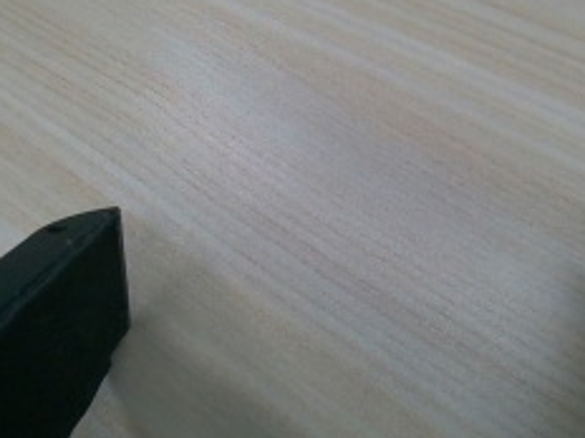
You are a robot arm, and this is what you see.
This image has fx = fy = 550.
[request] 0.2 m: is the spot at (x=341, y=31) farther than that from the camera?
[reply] nope
